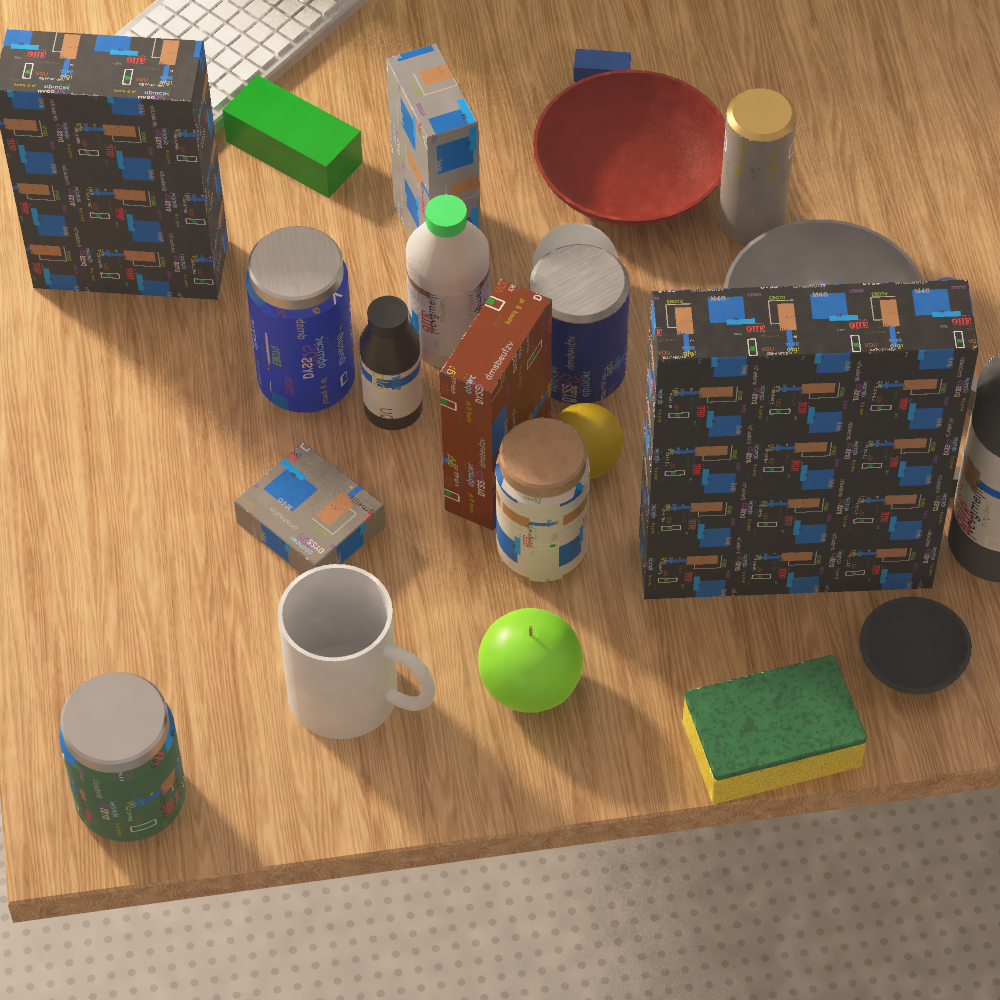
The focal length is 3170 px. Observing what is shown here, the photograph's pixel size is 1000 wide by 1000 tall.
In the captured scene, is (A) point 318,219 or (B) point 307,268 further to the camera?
(A) point 318,219

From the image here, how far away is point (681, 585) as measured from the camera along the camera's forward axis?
229.5 centimetres

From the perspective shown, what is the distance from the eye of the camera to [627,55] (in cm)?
258.4

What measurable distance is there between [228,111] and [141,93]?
24.8cm

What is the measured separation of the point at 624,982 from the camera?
288.8cm

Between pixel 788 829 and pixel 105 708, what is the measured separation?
1013 millimetres

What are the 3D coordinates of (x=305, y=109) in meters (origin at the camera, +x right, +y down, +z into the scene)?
(-0.155, -0.311, 2.525)

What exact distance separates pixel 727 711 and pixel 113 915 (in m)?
0.917

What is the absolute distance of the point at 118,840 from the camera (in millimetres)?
2193

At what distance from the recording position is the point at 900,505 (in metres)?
2.220

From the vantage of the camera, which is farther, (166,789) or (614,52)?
(614,52)

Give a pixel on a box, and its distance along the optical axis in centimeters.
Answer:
(430,136), 233.2 centimeters

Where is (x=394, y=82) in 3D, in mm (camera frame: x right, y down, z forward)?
(-79, -313, 2374)

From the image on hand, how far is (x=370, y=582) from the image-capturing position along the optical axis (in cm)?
220.0

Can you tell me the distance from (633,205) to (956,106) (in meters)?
0.285

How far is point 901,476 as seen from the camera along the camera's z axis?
2190 millimetres

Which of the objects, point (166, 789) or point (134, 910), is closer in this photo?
point (166, 789)

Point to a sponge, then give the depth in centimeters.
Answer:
(773, 729), 220.0 centimeters

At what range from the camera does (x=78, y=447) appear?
2.389 meters
